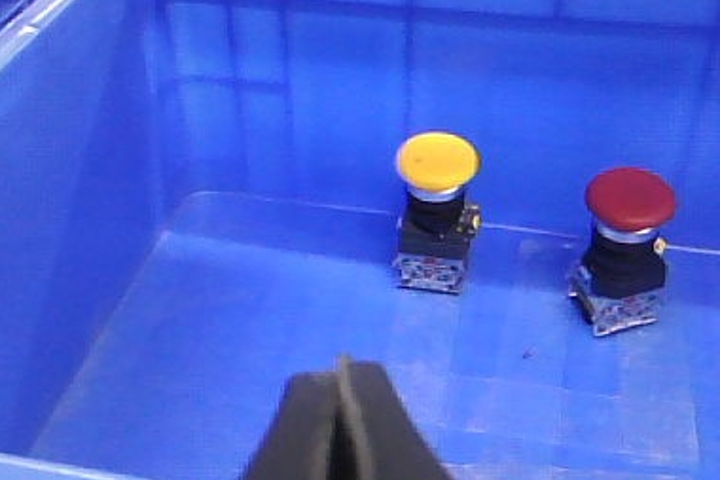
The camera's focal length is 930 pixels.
Depth to the box at (8, 357), please. No need to be exact. Answer: 364 mm.
The yellow button at (436, 162) width? No need to be exact. Answer: 37 mm.
Determine whether the red button at (631, 200) is narrower than 21 mm. Yes or no? Answer: No.
